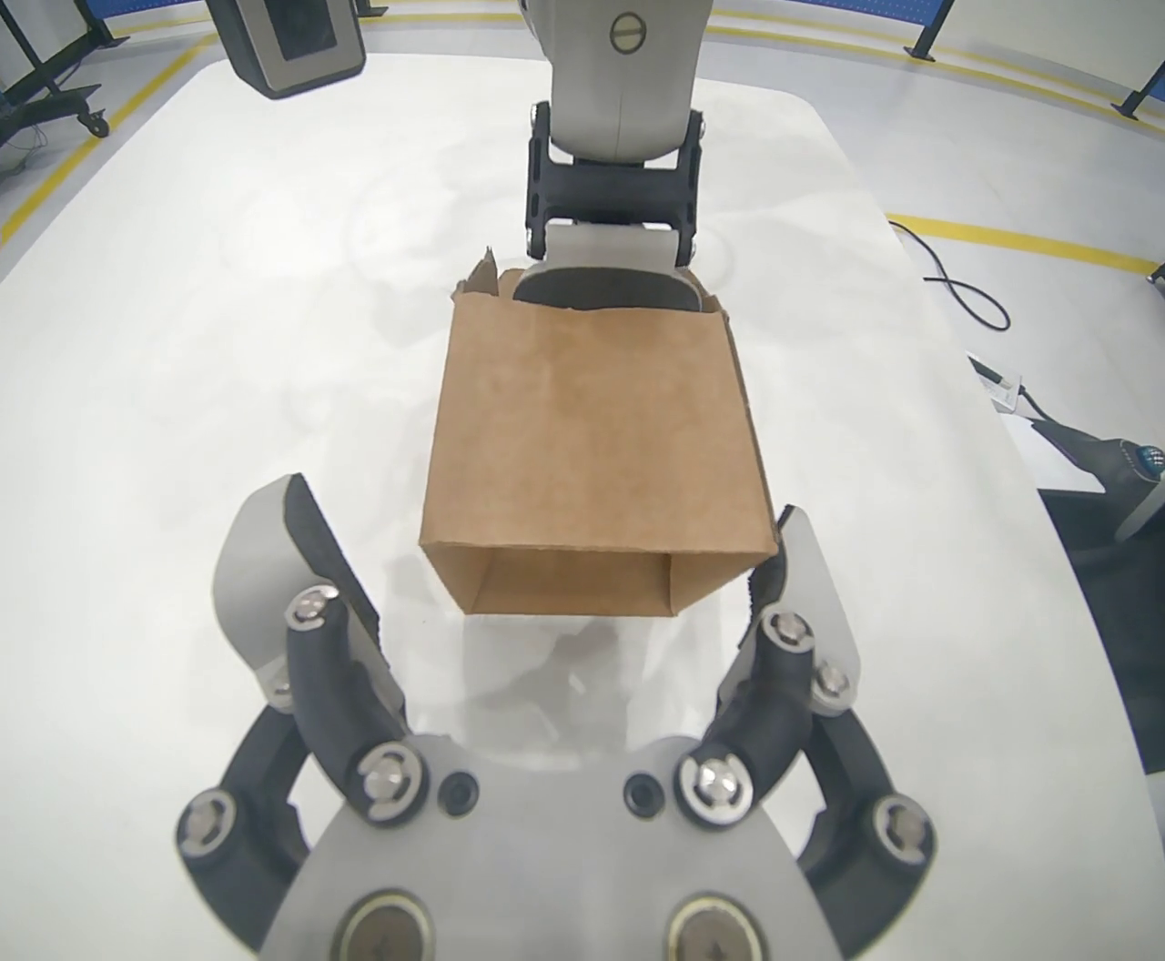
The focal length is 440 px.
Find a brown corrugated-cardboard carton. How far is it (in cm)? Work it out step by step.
Location: (596, 475)
Endpoints: (436, 427), (763, 473)
Span in the image = sqrt((763 - 436)^2 + (473 - 427)^2) = 330 px
Real span ≈ 8.0 cm
Depth = focal length * real span / span in the image = 440 * 8.0 / 330 = 10.7 cm
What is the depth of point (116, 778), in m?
0.13
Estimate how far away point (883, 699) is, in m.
0.16
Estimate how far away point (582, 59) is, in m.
0.10
